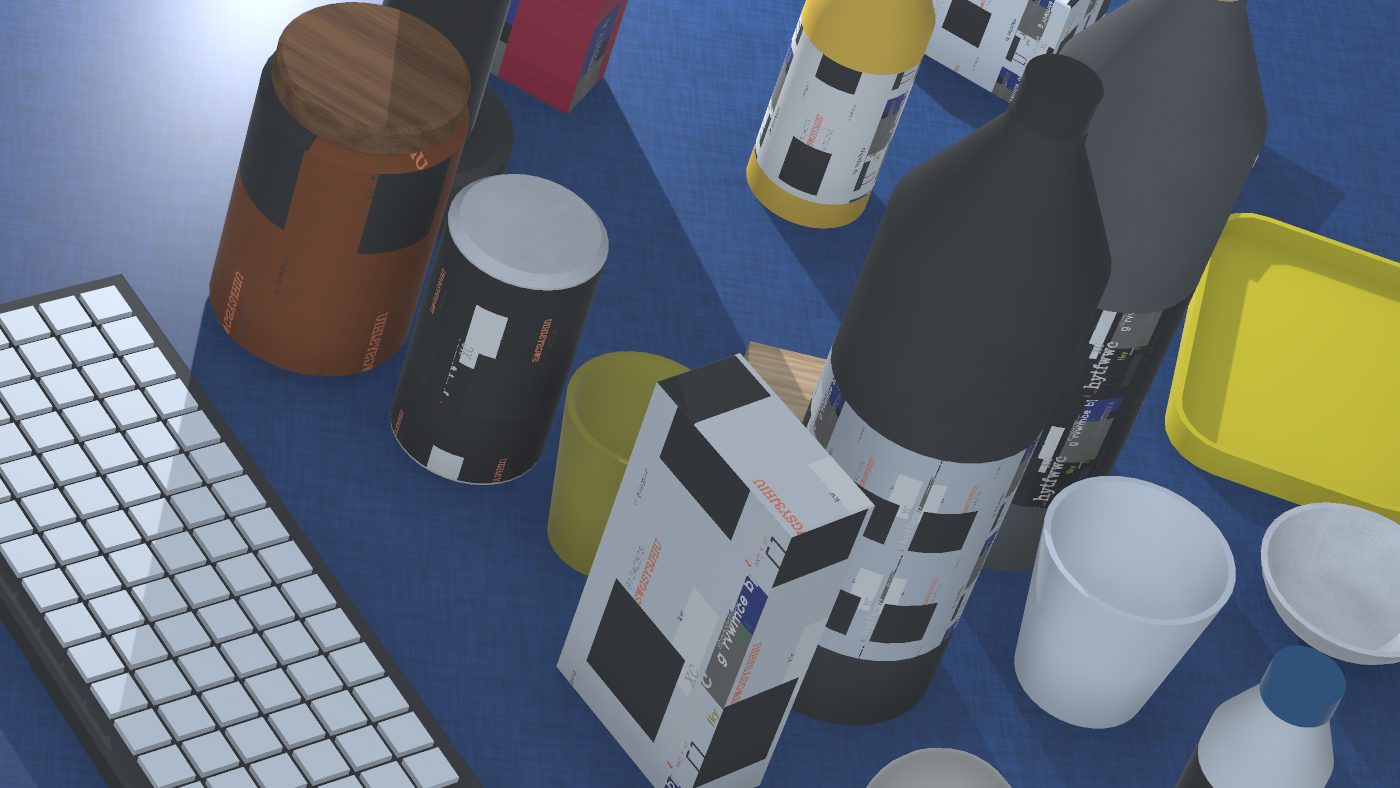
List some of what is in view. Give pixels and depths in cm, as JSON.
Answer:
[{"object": "bowl", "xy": [1337, 580], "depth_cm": 188.4}, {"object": "cup", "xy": [1129, 572], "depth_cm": 180.5}]

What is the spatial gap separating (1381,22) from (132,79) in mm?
658

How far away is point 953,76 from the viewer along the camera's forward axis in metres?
2.07

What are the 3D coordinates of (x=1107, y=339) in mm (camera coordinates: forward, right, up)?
(1746, 164, 22)

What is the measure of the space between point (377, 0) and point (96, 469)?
358mm

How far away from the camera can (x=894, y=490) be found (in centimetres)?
166.2

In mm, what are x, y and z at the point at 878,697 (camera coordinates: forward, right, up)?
(1745, 72, -122)

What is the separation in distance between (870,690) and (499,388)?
193mm

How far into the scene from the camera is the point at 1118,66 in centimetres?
168.2

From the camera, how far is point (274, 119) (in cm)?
173.7

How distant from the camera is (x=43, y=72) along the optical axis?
6.257ft

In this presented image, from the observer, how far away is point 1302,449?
6.366ft

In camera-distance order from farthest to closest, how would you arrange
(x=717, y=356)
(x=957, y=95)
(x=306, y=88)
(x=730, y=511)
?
(x=957, y=95) → (x=717, y=356) → (x=306, y=88) → (x=730, y=511)

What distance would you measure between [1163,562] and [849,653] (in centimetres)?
15.5

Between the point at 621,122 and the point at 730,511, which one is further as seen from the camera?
the point at 621,122

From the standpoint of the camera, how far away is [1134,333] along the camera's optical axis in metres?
1.75

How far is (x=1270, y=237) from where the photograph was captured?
2038 mm

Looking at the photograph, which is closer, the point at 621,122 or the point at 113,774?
the point at 113,774
